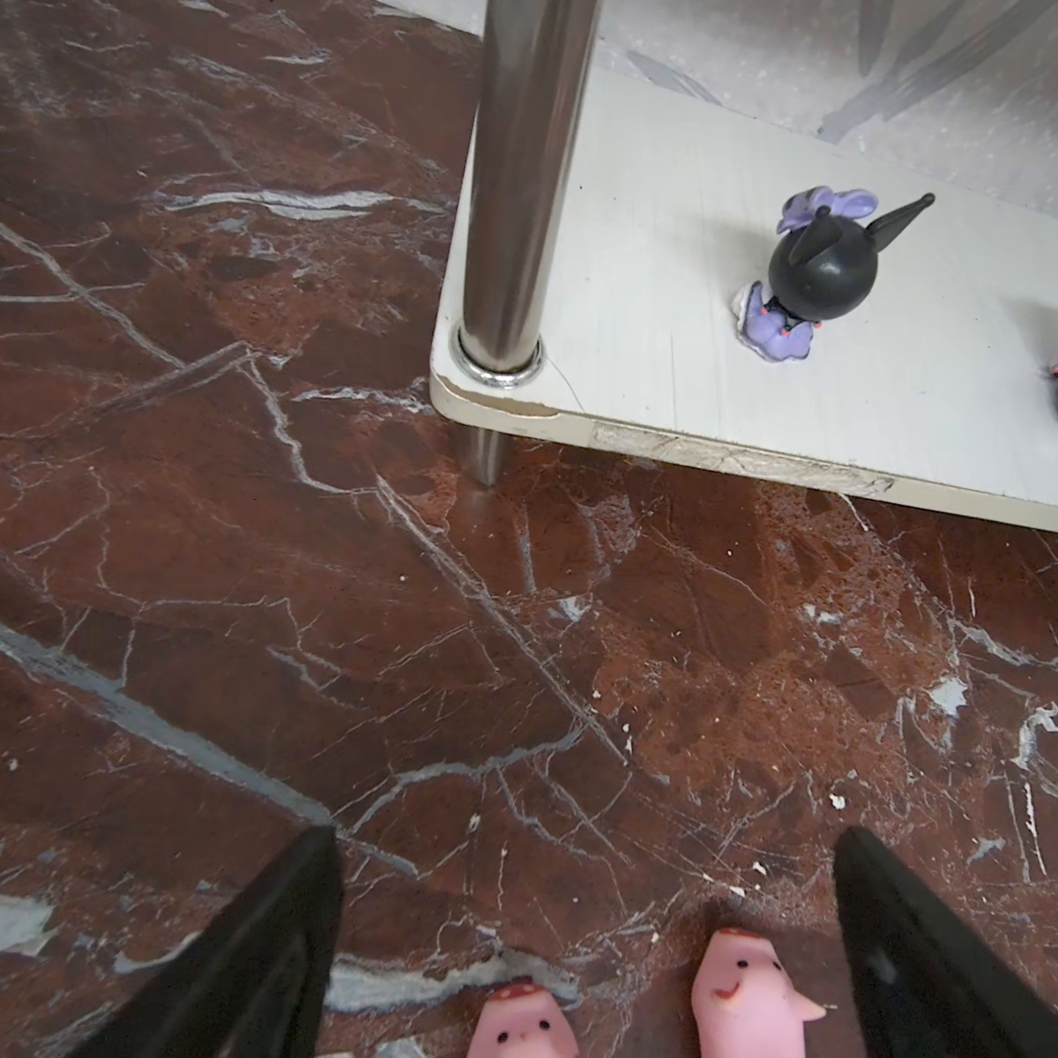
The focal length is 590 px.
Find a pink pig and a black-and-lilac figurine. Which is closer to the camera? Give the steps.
Pink pig: pixel (753, 1011), depth ≈ 16.8 cm
Black-and-lilac figurine: pixel (823, 266), depth ≈ 19.5 cm
Comparison: 16.8 < 19.5
Closer: pink pig
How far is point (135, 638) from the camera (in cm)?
19.0
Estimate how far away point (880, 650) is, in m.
0.26
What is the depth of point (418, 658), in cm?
21.1
